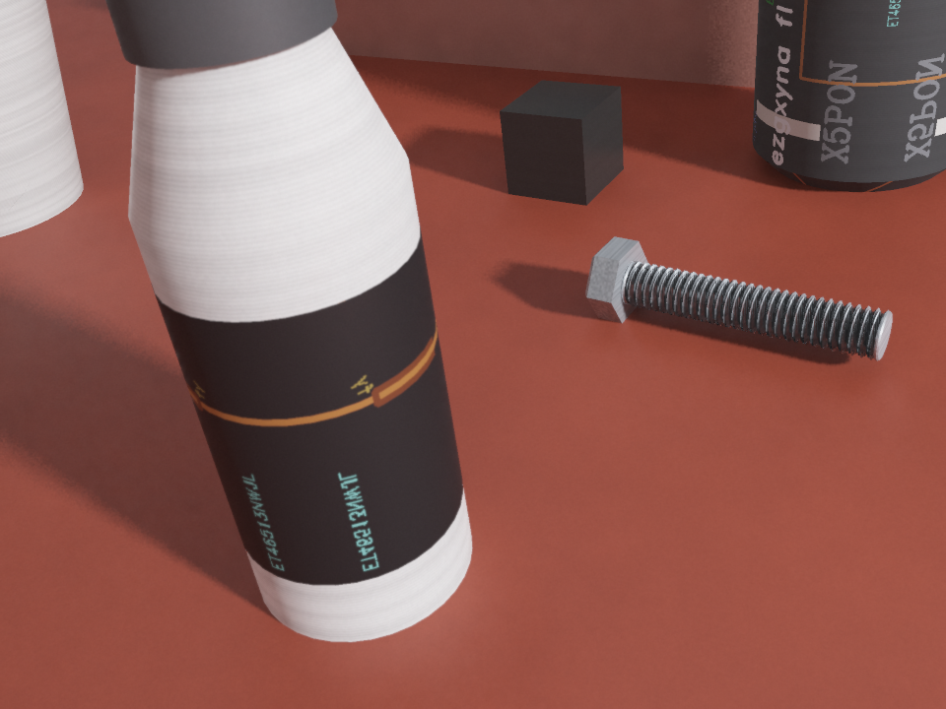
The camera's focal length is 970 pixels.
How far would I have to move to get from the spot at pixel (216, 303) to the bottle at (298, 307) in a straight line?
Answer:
Roughly 1.2cm in a straight line.
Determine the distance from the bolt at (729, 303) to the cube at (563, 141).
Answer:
Approximately 9.4cm.
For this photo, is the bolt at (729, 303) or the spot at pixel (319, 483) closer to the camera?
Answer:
The spot at pixel (319, 483), it seems.
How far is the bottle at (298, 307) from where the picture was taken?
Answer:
That's 13.7cm.
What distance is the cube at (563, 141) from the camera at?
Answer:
30.2cm, roughly.
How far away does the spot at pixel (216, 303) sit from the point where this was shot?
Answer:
Estimated at 13.7cm.
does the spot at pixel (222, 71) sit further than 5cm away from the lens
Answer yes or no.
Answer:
Yes
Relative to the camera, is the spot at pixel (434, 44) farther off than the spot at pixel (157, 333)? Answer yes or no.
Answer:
Yes
